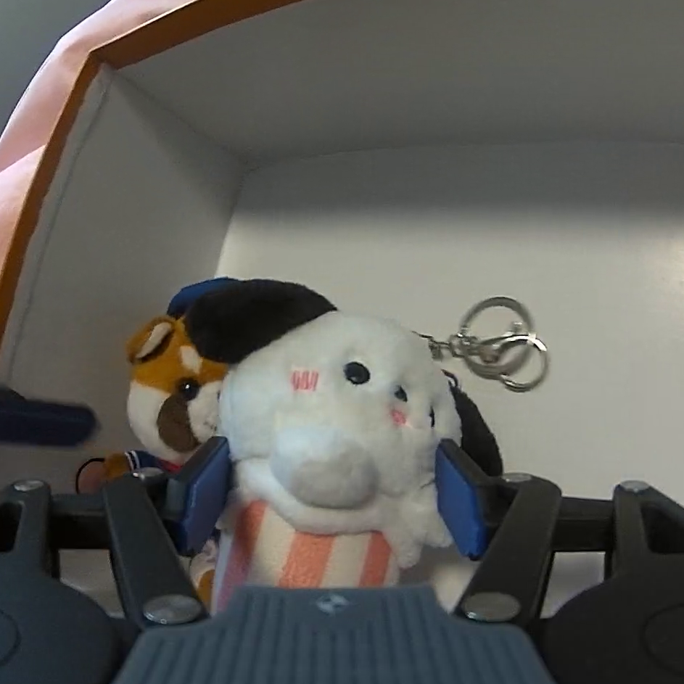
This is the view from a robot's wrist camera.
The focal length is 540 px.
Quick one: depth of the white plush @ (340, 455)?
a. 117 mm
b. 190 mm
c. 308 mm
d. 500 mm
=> a
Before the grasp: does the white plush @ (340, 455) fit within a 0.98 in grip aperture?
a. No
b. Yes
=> a
